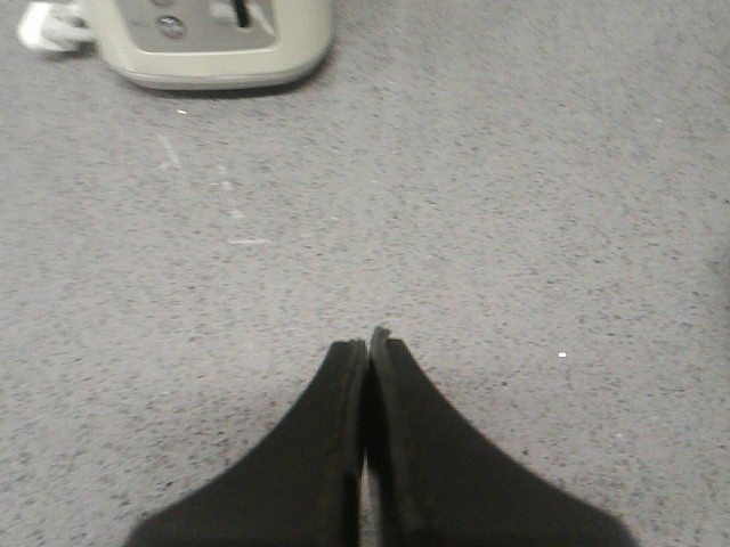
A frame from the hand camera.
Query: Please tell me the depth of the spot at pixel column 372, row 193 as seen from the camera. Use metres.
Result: Roughly 0.340m
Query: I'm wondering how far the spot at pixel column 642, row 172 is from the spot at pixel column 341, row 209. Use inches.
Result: Roughly 7.4in
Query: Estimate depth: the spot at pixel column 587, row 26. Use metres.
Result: Roughly 0.417m
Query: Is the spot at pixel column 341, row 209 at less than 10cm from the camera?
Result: No
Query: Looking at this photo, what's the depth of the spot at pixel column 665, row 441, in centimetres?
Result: Roughly 27.0cm
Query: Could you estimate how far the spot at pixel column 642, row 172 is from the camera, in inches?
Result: Roughly 13.8in
